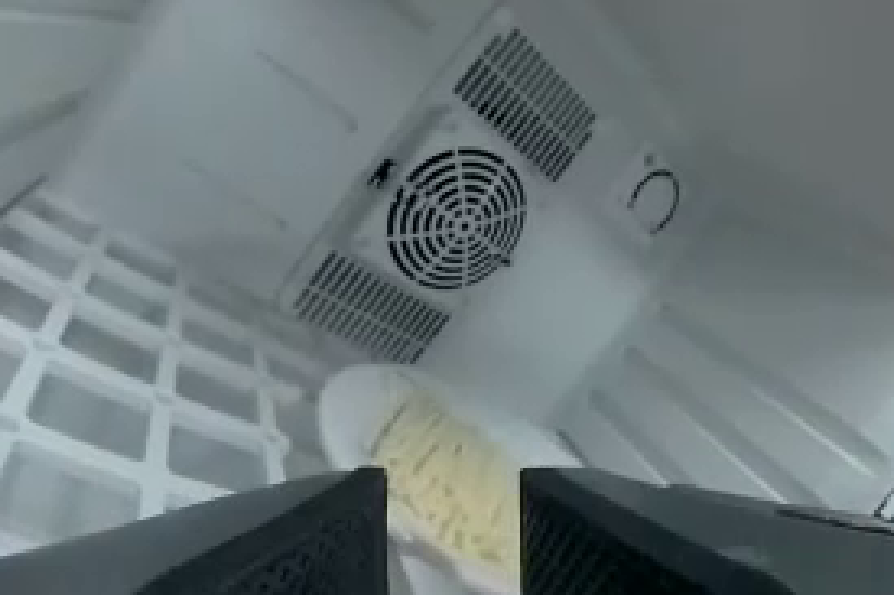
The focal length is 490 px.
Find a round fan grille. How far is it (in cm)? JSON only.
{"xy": [460, 206], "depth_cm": 25.3}
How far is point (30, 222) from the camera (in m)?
0.14
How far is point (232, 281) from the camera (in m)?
0.23
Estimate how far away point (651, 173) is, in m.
0.31
